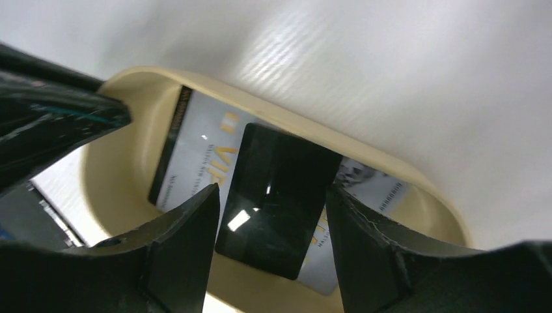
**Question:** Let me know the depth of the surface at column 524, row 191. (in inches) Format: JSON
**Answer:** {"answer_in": 5.3}

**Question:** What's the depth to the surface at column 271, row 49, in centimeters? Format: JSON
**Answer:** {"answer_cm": 15.1}

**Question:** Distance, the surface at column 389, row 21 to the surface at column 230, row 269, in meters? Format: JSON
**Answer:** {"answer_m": 0.156}

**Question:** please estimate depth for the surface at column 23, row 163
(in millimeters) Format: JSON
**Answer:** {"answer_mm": 120}

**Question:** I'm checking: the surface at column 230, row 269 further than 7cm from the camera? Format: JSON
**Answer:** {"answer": true}

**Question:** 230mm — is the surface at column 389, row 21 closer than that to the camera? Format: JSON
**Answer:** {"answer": true}

